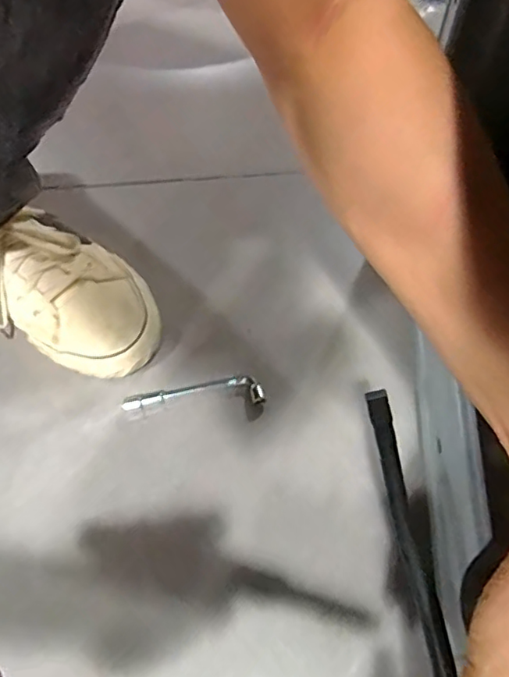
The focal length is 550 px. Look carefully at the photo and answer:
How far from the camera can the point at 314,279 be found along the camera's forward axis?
51.0 centimetres

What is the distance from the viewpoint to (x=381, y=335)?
474 millimetres

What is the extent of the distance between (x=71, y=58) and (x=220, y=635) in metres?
0.35

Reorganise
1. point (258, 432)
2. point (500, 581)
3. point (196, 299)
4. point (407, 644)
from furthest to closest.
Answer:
point (196, 299)
point (258, 432)
point (407, 644)
point (500, 581)

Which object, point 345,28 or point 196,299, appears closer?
point 345,28

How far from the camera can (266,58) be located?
24.9 cm

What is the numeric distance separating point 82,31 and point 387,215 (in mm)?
151

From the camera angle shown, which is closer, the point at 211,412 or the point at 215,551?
the point at 215,551

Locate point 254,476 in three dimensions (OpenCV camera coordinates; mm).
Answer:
(1, 99, 430)

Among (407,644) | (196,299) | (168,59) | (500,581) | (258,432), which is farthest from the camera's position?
(168,59)

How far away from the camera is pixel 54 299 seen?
443 mm

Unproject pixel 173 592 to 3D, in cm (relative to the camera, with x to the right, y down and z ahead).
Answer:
(-5.3, 16.5, 39.9)

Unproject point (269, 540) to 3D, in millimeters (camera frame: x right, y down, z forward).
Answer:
(12, 138, 410)

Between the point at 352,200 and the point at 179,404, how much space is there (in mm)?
264

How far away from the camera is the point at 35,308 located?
0.44m

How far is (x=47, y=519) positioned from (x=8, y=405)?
97mm

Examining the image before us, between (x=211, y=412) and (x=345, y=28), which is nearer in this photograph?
(x=345, y=28)

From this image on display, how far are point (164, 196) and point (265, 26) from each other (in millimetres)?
357

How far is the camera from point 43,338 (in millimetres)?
444

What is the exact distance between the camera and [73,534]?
41.6cm

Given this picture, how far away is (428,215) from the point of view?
0.685 feet

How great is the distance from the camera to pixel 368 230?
0.778ft

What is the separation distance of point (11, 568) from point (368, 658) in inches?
9.59
